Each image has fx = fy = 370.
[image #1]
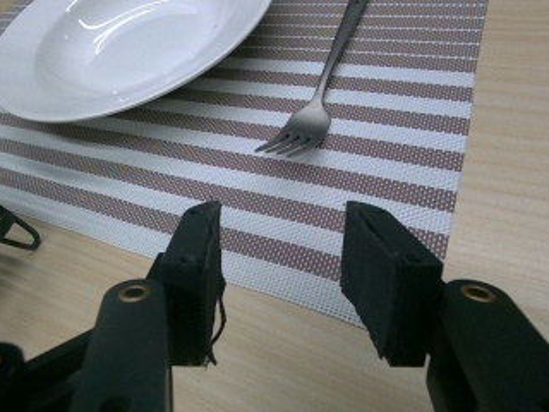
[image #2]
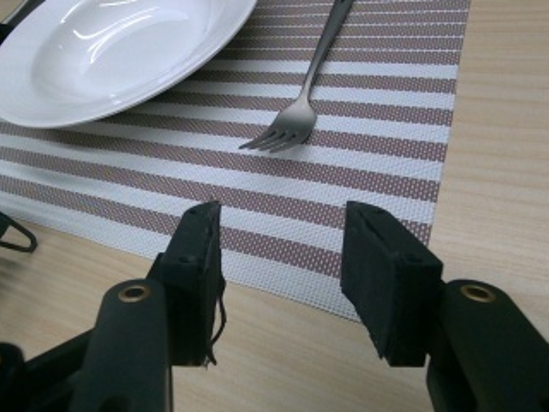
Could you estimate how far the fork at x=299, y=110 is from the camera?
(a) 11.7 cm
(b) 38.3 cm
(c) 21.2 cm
(c) 21.2 cm
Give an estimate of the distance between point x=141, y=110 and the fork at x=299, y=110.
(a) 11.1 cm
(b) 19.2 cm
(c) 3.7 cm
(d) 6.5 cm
(a) 11.1 cm
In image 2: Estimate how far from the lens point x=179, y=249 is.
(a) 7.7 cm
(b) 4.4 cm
(a) 7.7 cm
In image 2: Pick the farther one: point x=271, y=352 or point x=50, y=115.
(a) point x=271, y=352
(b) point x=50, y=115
(b) point x=50, y=115
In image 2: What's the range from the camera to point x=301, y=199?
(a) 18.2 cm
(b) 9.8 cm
(a) 18.2 cm
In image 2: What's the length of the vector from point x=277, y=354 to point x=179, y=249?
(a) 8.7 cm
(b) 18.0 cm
(a) 8.7 cm
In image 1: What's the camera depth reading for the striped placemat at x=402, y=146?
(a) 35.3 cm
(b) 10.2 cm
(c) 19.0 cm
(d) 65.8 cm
(c) 19.0 cm
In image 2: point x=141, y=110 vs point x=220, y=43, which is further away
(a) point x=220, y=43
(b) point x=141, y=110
(b) point x=141, y=110
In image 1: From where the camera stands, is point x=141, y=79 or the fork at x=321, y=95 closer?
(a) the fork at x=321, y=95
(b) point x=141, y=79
(a) the fork at x=321, y=95
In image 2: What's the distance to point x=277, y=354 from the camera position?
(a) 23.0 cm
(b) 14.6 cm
(b) 14.6 cm
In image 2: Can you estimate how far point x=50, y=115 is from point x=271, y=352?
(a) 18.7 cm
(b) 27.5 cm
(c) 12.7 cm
(a) 18.7 cm
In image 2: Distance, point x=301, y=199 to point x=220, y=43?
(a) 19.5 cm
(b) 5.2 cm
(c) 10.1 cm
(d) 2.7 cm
(c) 10.1 cm
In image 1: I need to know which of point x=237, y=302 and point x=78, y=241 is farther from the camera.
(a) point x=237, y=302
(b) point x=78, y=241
(b) point x=78, y=241
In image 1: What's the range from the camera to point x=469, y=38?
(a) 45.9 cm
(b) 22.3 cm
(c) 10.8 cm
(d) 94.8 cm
(b) 22.3 cm
